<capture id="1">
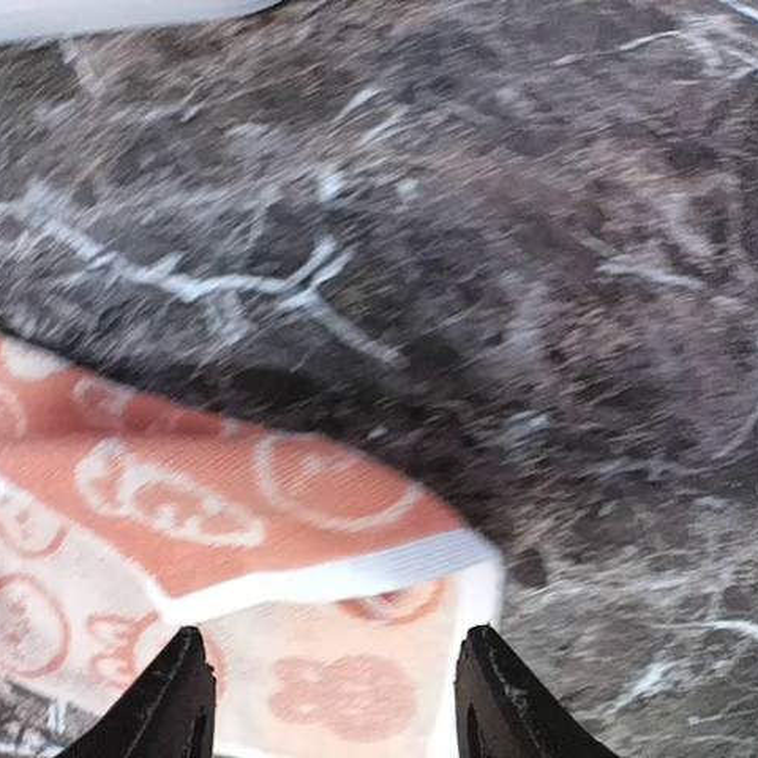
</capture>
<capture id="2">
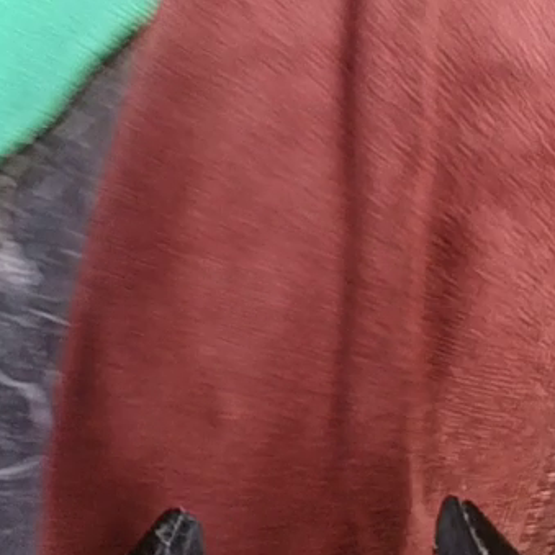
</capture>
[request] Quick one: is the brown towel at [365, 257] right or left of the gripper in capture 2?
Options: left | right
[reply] right
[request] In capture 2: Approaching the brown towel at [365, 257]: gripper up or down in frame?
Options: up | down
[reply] up
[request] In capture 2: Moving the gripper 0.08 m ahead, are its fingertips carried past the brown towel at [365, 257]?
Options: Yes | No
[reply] Yes
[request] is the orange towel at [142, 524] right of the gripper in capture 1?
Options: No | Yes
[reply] No
